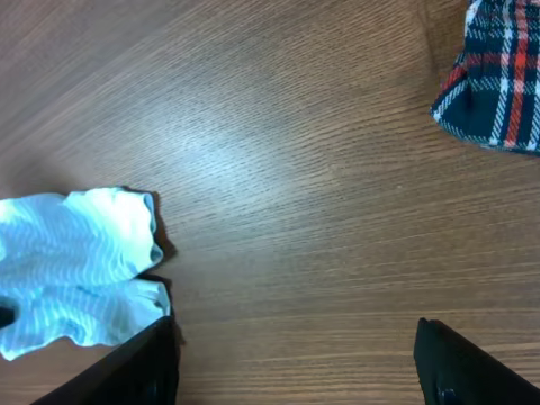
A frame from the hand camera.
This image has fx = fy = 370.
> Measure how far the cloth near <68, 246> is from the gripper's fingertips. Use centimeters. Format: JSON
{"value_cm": 33}
